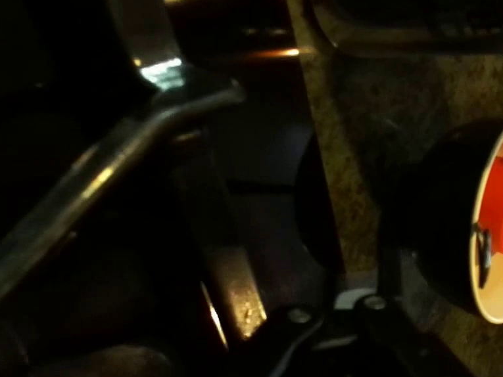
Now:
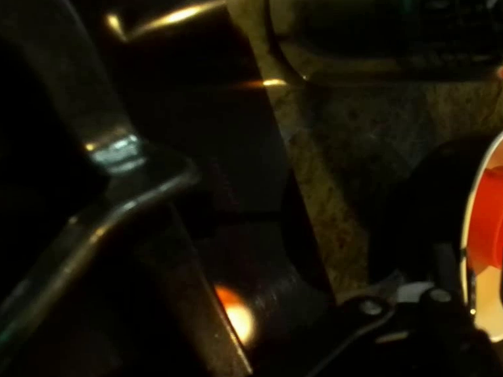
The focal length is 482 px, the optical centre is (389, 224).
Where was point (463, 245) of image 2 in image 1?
[474, 222]
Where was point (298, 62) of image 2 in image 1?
[329, 28]
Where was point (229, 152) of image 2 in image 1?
[258, 106]
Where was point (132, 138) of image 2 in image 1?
[178, 61]
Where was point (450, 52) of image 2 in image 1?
[480, 20]
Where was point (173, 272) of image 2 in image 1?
[203, 202]
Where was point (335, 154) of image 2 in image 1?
[355, 126]
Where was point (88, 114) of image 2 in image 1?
[143, 34]
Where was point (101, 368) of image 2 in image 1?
[121, 295]
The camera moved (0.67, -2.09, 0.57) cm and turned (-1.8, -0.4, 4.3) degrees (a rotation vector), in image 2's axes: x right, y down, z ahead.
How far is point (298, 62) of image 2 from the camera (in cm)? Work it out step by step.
Match in image 1: (329, 28)
Lens distortion: small
Corrected for the turn = (329, 28) rotated by (1.8, 0.4, -4.3) degrees = (316, 15)
Disparity in y = 15 - 62 = -47 px
Pixels from centre = 15 - 224 = -209 px
Depth = (focal length · move down - pixels from centre · move ahead) / disparity = (482 · (-2.09) - (-209) · 0.57) / (-47) = (-1007.38 - (-119.13)) / (-47) = -888.25 / (-47) = 18.9 cm
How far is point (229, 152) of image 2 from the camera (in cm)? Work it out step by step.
Match in image 1: (258, 106)
Lens distortion: small
Corrected for the turn = (258, 106) rotated by (1.8, 0.4, -4.3) degrees = (251, 100)
Disparity in y = 100 - 152 = -52 px
Pixels from centre = 100 - 224 = -124 px
Depth = (focal length · move down - pixels from centre · move ahead) / disparity = (482 · (-2.09) - (-124) · 0.57) / (-52) = (-1007.38 - (-70.68)) / (-52) = -936.7 / (-52) = 18.0 cm
